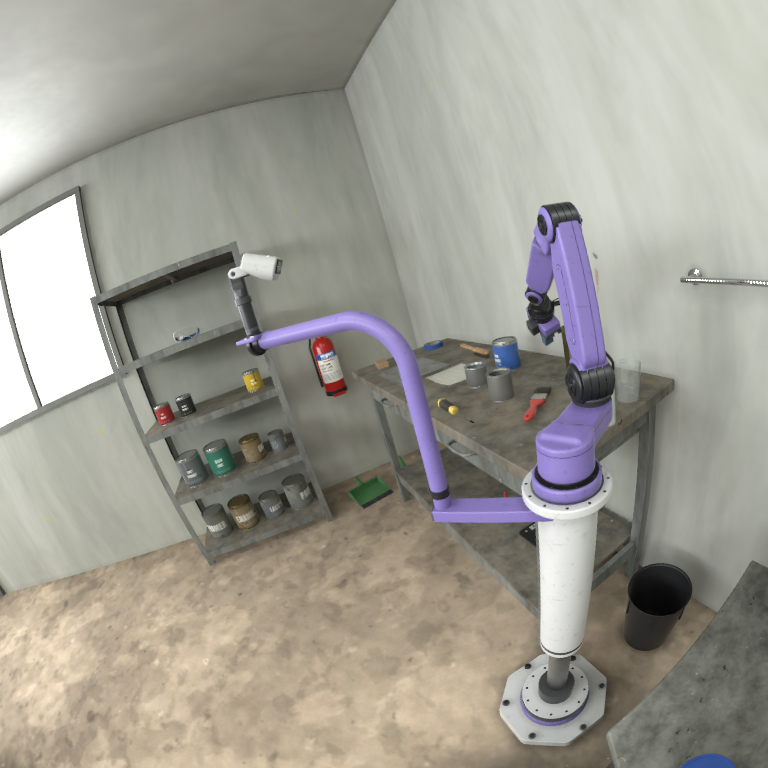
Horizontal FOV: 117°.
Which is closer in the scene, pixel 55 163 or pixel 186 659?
pixel 186 659

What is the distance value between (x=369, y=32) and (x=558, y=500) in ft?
8.209

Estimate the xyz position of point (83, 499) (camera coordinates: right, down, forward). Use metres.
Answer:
(-2.249, 0.864, 2.094)

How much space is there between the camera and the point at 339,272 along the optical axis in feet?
8.220

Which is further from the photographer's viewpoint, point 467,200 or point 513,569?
point 467,200

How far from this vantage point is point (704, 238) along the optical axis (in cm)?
69.4

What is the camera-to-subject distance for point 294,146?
221.2 centimetres

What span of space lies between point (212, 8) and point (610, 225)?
1.925m

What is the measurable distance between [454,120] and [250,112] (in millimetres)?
1566

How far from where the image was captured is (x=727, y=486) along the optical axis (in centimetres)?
80.9

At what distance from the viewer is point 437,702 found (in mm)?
1004

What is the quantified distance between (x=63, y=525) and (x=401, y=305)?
3.198 meters

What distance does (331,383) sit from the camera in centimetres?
246.1

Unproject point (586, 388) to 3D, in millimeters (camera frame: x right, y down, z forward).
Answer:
(353, 8, 592)

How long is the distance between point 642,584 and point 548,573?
824 mm

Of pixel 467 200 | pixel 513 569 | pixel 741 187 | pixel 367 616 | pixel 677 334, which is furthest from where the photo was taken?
pixel 467 200

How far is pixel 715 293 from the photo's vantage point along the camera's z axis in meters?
0.722

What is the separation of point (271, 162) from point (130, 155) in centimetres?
102.5

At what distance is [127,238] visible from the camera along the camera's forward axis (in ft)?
6.390

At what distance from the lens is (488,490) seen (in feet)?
5.924

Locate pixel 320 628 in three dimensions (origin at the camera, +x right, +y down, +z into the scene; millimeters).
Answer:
(-296, 1138, 1482)

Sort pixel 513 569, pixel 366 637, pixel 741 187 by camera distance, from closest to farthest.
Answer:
pixel 741 187, pixel 513 569, pixel 366 637
